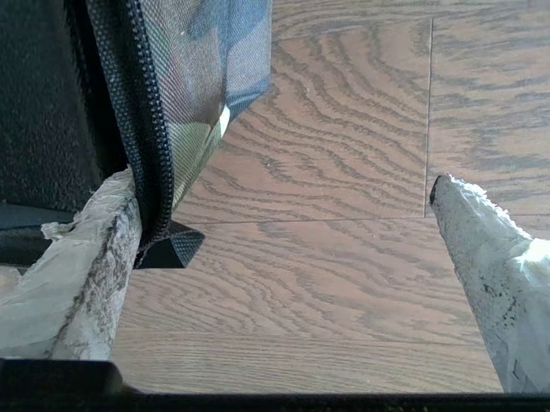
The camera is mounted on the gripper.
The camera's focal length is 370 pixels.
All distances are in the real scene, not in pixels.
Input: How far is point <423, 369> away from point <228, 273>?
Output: The distance is about 21.1 cm.
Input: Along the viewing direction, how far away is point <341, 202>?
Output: That's 28.5 cm.
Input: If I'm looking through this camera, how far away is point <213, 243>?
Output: Maybe 32.3 cm.
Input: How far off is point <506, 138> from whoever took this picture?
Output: Maybe 24.4 cm.
